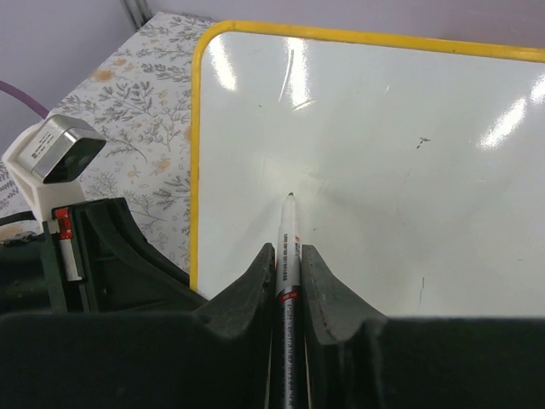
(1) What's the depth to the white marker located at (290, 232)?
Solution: 13.8 centimeters
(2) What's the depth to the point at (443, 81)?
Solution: 17.7 centimeters
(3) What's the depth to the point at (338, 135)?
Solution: 20.3 centimeters
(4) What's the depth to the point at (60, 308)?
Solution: 24.4 centimeters
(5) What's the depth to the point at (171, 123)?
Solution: 52.8 centimeters
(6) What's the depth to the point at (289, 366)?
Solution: 9.2 centimeters
